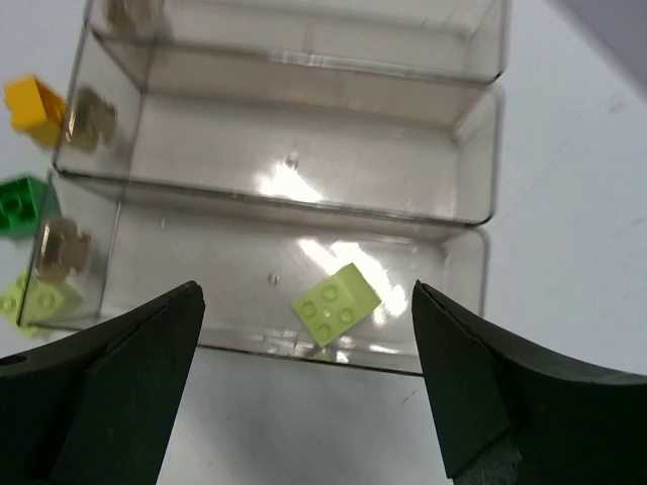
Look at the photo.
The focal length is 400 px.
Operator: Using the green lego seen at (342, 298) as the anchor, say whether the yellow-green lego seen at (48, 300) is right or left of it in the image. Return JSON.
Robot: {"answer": "left"}
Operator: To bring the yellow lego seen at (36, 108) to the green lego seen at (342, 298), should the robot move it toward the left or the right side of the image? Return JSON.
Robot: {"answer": "right"}
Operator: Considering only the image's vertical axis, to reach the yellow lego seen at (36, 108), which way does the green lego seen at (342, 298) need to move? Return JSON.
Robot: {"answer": "up"}
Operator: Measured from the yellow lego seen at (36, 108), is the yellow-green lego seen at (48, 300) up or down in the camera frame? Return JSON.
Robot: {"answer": "down"}
